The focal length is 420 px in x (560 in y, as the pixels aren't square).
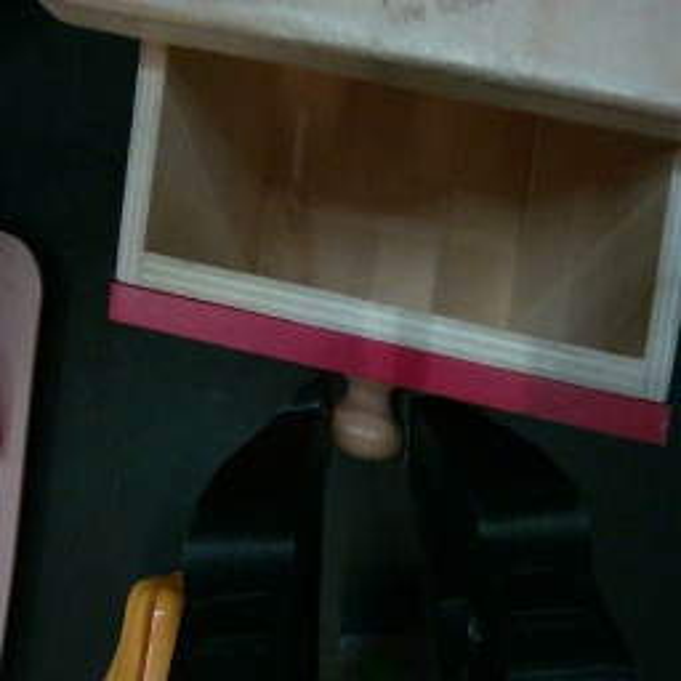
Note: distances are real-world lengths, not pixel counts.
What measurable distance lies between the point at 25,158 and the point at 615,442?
0.963 ft

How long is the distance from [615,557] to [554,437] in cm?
4.8

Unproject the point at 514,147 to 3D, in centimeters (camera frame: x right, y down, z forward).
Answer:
(6.4, -5.3, 15.5)

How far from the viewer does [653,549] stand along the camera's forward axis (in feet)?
0.596

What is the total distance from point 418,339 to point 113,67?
0.627 ft

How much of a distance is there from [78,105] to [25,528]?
0.158 m

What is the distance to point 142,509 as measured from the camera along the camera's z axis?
200mm

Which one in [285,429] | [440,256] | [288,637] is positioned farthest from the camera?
[440,256]

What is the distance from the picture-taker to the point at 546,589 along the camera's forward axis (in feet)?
0.229

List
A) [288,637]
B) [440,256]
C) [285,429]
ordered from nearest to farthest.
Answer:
1. [288,637]
2. [285,429]
3. [440,256]

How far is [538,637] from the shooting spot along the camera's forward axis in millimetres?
65

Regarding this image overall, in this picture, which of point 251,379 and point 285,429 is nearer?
point 285,429

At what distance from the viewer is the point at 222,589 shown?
0.071m

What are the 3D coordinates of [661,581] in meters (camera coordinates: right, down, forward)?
(0.140, 0.080, 0.182)

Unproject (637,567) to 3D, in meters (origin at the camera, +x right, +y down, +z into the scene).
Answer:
(0.130, 0.076, 0.183)

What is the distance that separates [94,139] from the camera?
0.652 ft

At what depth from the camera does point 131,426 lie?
0.656 ft

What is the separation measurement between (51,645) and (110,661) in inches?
1.20

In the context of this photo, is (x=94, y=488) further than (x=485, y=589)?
Yes

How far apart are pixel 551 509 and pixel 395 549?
12.9 cm

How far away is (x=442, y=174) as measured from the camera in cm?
15.8

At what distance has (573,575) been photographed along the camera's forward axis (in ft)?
0.233

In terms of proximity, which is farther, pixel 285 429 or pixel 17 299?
pixel 17 299
